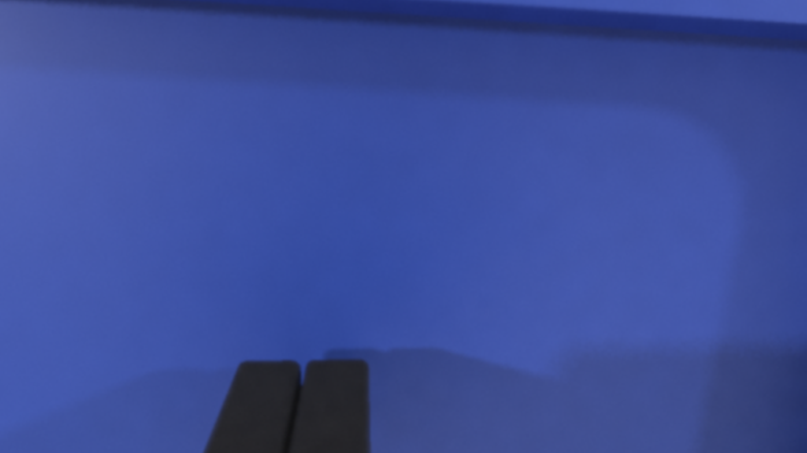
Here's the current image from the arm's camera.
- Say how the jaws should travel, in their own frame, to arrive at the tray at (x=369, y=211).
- Right: 9 mm; up: 29 mm; forward: 12 mm
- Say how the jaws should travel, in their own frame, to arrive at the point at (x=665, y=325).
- Right: 57 mm; up: 11 mm; forward: 11 mm
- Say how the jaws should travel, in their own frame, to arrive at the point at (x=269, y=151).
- Left: 6 mm; up: 38 mm; forward: 13 mm
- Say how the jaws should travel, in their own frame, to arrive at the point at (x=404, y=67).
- Right: 15 mm; up: 50 mm; forward: 13 mm
